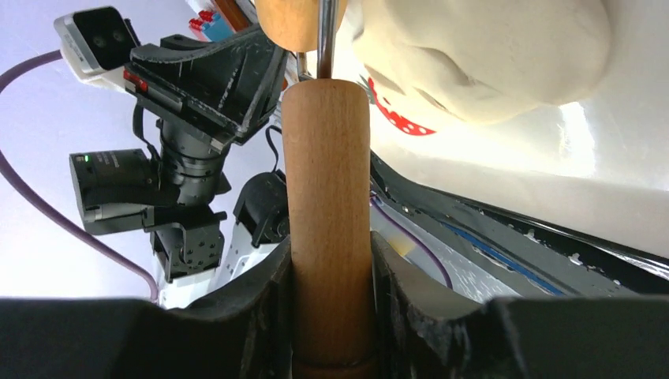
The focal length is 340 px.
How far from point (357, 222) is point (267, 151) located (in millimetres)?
654

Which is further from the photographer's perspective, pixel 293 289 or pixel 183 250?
pixel 183 250

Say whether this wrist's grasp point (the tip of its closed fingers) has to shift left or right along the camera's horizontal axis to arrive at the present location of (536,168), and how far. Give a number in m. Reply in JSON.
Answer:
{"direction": "right", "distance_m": 0.085}

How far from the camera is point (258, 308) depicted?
7.2 cm

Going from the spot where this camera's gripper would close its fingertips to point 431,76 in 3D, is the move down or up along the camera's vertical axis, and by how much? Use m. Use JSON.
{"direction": "up", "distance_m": 0.071}

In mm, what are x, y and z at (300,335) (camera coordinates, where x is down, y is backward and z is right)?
(46, -110, -12)

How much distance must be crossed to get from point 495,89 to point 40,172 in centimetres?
69.3

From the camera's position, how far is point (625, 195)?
114 mm

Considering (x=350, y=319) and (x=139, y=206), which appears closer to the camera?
(x=350, y=319)

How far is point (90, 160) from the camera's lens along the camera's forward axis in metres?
0.268

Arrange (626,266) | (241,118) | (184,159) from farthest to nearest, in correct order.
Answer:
(184,159) → (241,118) → (626,266)

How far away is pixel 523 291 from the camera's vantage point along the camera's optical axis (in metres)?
0.290

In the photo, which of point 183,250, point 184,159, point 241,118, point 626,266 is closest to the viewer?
point 626,266

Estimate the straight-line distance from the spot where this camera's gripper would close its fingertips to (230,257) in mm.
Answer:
340

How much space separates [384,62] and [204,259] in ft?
0.947

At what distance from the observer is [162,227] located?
321 mm

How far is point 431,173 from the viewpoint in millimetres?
245

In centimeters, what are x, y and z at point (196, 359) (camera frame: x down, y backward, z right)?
(2.4, -5.0, -2.1)

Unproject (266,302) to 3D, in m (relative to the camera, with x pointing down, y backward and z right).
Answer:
(0.026, -0.080, -0.017)

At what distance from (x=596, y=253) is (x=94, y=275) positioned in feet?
2.599

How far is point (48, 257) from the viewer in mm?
609

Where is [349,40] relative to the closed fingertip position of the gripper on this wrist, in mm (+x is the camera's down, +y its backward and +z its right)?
(-105, -44, 7)

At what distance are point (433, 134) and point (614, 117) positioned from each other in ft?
0.342

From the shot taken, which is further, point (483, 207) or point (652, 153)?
point (483, 207)

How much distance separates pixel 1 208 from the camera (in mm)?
546

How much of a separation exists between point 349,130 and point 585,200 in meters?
0.100

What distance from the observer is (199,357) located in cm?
5.0
